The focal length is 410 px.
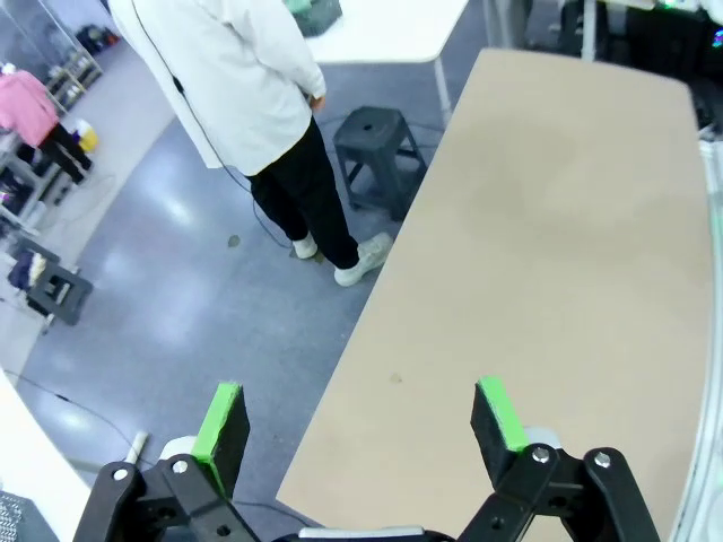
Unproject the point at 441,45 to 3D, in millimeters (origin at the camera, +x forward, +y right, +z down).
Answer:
(1082, 245, -699)

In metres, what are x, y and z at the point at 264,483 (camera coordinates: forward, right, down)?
(1.483, -0.383, 0.831)

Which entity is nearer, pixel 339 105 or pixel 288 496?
pixel 288 496

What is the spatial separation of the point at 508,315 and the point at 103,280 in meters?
2.65

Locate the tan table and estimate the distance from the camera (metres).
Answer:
[564,225], 0.676 metres

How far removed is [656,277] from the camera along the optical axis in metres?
0.57

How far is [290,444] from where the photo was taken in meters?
1.54

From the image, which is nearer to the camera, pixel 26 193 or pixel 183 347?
pixel 183 347

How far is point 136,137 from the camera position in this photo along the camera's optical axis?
3286 mm

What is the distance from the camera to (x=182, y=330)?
1980mm

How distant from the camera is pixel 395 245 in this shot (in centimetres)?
75.9

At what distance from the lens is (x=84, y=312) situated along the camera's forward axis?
2315mm

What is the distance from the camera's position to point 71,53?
3518 mm

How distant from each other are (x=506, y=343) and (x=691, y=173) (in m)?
0.57

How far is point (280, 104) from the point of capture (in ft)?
3.32

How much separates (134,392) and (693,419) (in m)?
2.25

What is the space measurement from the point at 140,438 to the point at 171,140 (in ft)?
7.76

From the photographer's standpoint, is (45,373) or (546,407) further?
(45,373)
